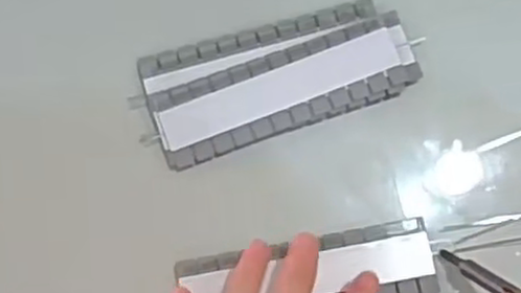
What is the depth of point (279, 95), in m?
0.39
